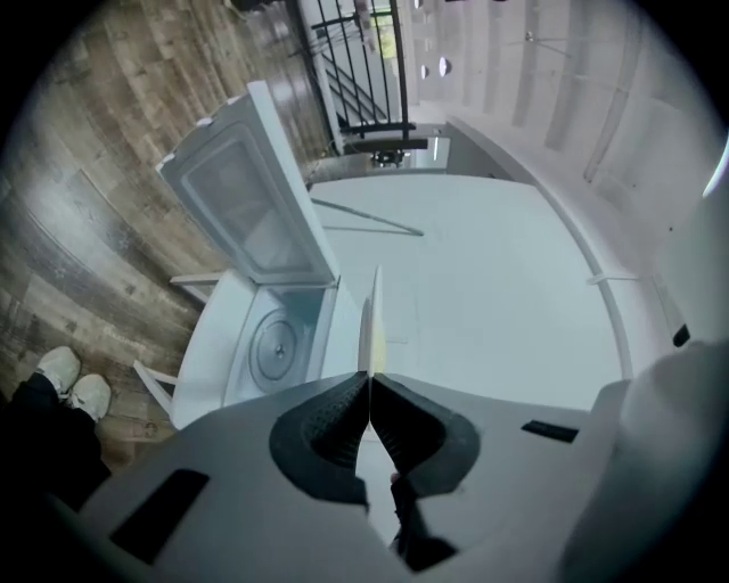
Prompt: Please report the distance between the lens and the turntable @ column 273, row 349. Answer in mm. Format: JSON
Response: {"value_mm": 432}

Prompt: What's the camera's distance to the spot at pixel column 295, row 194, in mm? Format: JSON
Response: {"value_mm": 202}

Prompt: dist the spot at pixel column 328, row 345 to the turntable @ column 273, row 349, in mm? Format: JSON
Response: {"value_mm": 224}

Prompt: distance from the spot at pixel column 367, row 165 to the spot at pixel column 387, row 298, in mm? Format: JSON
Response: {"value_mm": 4851}

